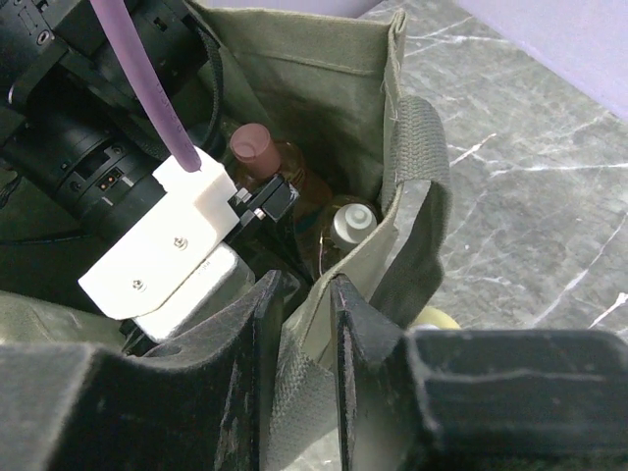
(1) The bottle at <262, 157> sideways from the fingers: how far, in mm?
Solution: left by 40 mm
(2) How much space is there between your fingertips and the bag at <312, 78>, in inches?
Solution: 5.2 in
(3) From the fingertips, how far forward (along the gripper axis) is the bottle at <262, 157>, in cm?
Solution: 13.7 cm
